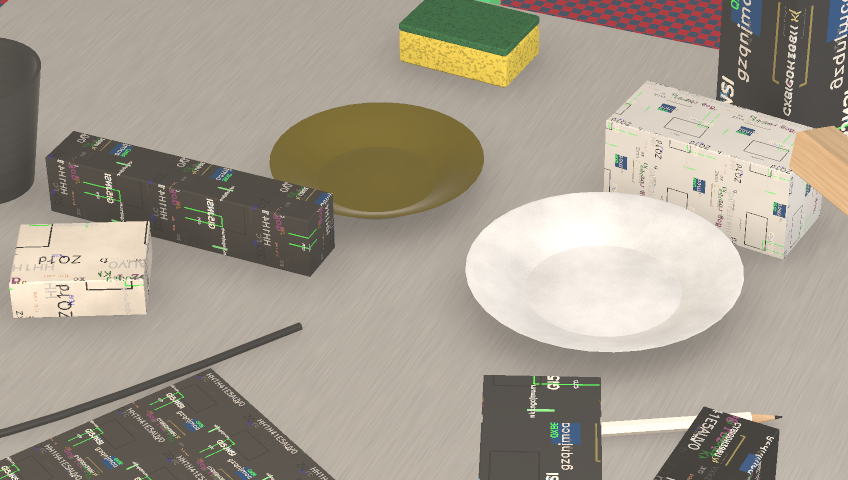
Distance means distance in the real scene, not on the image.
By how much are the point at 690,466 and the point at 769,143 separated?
0.36 m

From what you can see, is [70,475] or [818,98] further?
[818,98]

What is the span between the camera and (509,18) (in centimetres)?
185.1

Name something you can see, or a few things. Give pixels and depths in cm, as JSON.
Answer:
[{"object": "box", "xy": [193, 202], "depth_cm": 164.3}]

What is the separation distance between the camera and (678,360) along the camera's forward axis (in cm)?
155.5

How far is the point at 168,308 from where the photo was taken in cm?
160.8

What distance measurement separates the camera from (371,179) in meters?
1.72

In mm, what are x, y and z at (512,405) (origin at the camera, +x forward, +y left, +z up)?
(1370, -49, -92)

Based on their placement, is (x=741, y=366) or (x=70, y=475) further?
(x=741, y=366)

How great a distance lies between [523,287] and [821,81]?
261mm

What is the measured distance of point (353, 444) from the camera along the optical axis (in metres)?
1.49

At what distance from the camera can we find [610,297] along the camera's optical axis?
160.5 cm

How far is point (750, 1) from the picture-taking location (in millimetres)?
1676

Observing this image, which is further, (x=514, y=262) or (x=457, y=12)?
(x=457, y=12)

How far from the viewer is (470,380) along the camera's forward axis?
1541 millimetres

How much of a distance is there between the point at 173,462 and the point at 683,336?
0.34 m

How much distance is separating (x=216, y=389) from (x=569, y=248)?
303 mm

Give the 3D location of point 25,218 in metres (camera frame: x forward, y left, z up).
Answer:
(1.697, 0.275, 0.015)
